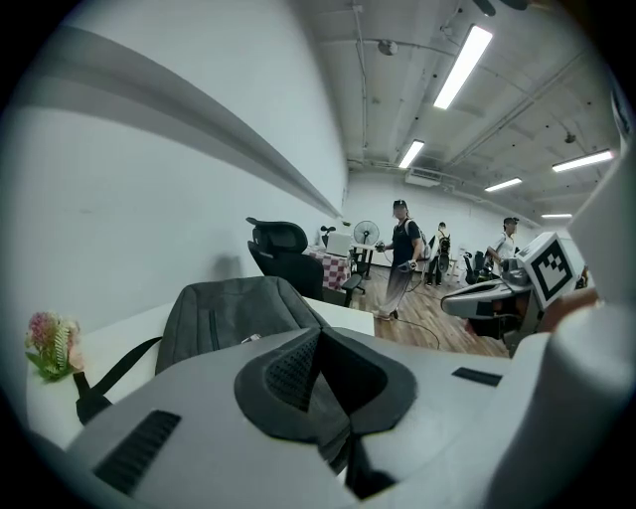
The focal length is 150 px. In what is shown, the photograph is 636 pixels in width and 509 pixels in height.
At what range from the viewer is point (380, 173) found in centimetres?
431.5

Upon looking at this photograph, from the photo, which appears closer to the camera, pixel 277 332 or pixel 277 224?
pixel 277 332

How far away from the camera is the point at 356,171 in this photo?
4502mm

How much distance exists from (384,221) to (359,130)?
8.747ft

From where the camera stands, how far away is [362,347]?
7.6 centimetres

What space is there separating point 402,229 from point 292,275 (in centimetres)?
138.7

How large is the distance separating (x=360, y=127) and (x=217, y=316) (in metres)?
3.664

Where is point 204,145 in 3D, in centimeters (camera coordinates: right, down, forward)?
(-52.2, -49.8, 49.5)

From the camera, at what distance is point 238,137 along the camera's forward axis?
0.632 m

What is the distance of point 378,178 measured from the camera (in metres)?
4.349

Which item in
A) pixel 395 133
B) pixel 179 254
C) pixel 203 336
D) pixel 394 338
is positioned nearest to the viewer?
pixel 203 336

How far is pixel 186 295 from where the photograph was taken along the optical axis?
0.294m

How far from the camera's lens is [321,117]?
1427mm

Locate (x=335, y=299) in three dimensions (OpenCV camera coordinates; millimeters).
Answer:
(146, 395, 1268)

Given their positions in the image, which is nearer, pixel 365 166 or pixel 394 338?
pixel 394 338

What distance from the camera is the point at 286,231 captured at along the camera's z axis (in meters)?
0.641

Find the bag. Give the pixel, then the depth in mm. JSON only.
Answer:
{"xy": [234, 312], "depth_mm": 310}

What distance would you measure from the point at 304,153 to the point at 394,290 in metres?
1.758
